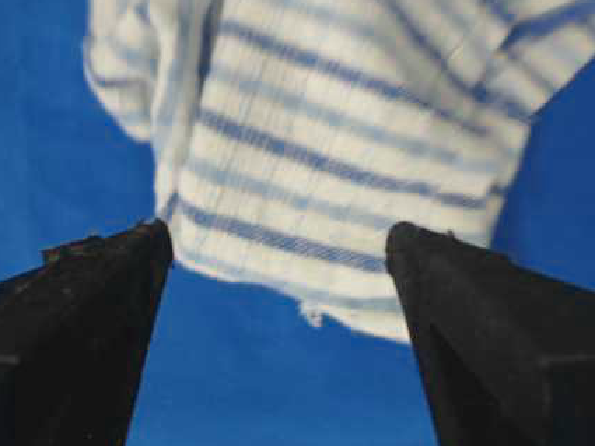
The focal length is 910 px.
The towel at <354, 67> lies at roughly 0.285m from the camera.
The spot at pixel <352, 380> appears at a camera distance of 0.299m.
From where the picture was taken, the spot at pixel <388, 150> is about 0.288m away.
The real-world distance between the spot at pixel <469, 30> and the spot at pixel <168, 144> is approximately 0.106m.
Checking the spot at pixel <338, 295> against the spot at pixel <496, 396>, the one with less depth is the spot at pixel <496, 396>.
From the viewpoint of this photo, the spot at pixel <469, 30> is 0.300m away.
